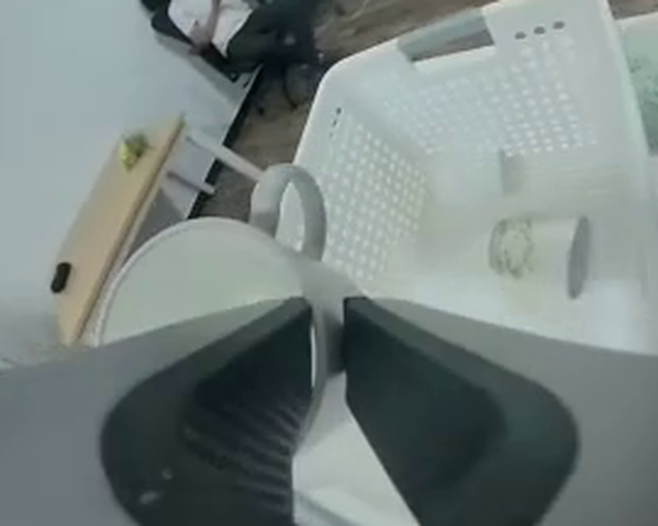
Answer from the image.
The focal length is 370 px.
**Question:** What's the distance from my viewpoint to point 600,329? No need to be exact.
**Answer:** Roughly 0.31m from the viewpoint.

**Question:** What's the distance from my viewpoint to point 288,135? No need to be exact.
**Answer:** Roughly 2.12m from the viewpoint.

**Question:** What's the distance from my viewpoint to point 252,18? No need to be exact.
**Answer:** Roughly 1.79m from the viewpoint.

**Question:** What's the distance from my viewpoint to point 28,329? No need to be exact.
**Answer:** Roughly 1.85m from the viewpoint.

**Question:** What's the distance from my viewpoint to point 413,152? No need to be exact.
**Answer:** Roughly 0.41m from the viewpoint.

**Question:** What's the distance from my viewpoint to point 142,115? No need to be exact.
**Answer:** Roughly 2.03m from the viewpoint.

